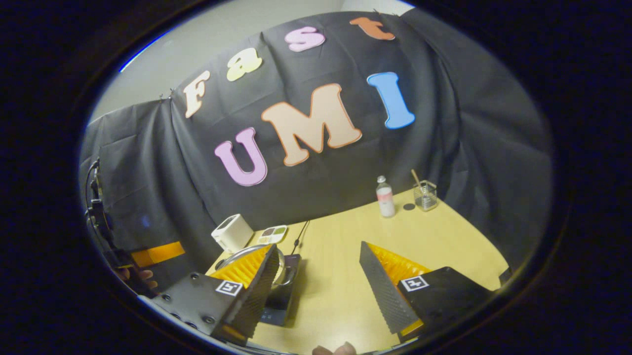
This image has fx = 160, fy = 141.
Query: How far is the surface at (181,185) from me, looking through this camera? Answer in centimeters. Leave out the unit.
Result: 68.0
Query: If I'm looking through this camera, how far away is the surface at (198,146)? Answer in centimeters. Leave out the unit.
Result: 70.7
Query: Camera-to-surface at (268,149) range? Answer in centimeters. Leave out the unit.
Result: 69.9
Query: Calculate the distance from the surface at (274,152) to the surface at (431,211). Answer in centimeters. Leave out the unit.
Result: 74.2
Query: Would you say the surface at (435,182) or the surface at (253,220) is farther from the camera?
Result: surface at (253,220)
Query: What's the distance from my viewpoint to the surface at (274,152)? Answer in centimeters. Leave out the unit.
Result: 70.2
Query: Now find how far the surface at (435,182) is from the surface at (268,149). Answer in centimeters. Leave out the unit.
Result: 87.9
